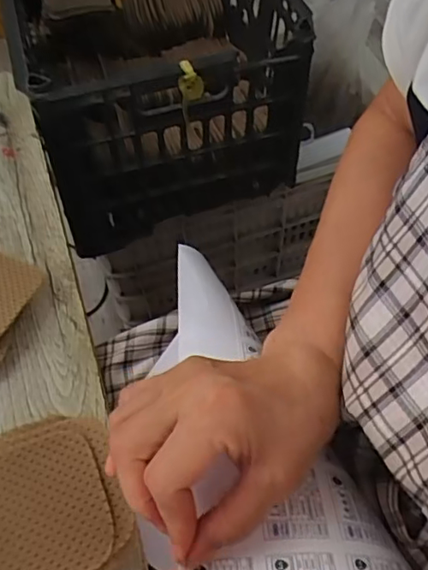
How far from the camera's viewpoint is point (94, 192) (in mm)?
683

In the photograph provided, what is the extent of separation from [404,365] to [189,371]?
0.106m

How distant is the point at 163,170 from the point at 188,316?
1.089 feet

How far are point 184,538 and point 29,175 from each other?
0.383 m

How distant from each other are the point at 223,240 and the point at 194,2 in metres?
0.372

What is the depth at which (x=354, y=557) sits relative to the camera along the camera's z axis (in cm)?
28.6

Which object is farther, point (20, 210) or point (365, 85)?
point (365, 85)

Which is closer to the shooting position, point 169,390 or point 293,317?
point 169,390

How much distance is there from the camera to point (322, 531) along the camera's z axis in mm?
293

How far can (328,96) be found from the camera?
37.00 inches

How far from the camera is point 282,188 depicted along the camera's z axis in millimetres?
812

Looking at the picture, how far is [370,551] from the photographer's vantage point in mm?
291

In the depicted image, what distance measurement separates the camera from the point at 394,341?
266 mm

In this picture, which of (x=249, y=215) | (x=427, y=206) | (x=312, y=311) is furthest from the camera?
(x=249, y=215)

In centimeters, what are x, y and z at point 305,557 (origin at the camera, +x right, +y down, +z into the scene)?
(4.4, 13.2, 28.2)

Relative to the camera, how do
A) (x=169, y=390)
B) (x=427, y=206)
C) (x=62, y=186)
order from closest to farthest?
(x=427, y=206)
(x=169, y=390)
(x=62, y=186)

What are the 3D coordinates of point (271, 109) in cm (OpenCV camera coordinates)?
(6.9, -21.1, 65.3)

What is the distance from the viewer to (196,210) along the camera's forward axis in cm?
77.6

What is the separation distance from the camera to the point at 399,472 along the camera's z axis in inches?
10.30

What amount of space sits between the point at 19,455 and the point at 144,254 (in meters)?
0.548

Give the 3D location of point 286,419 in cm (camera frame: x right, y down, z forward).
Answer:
(3.5, 6.4, 27.3)

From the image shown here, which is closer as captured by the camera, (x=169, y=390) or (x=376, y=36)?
(x=169, y=390)

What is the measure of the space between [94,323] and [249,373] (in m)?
0.805
